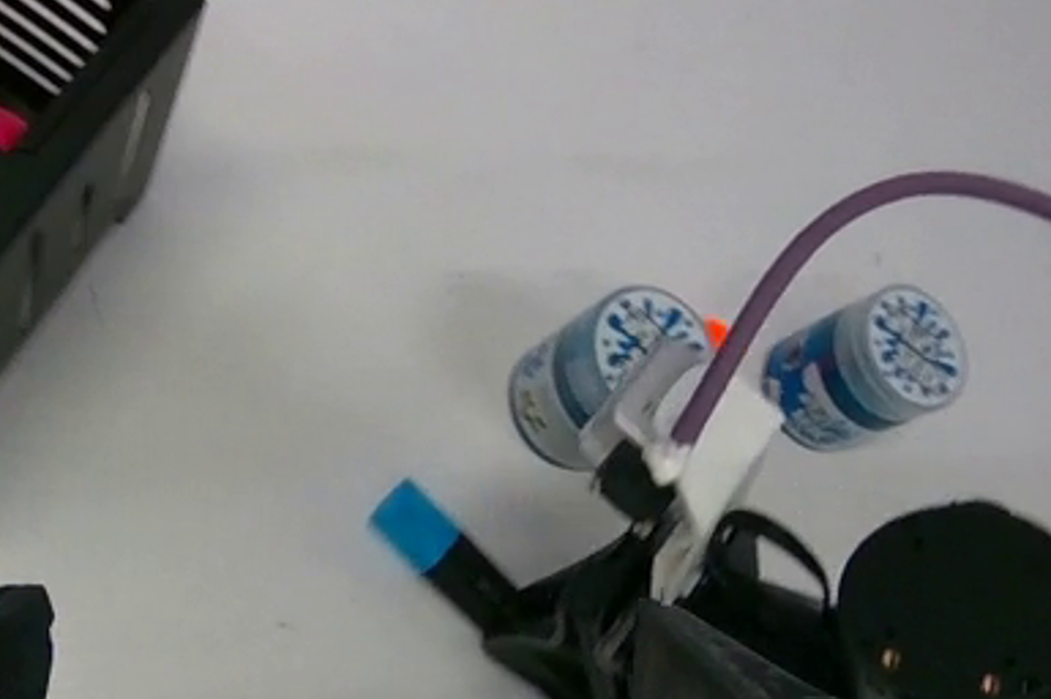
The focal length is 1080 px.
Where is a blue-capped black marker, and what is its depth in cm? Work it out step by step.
Position in the image: (421, 531)
Endpoints: (386, 498), (511, 623)
Span in pixels = sqrt((511 - 386)^2 + (623 - 498)^2) = 177 px
Real span ≈ 7.5 cm
Depth = focal length * real span / span in pixels = 1080 * 7.5 / 177 = 45.8 cm
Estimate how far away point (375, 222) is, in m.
0.49
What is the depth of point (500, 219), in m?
0.52
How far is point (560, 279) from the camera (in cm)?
52.4
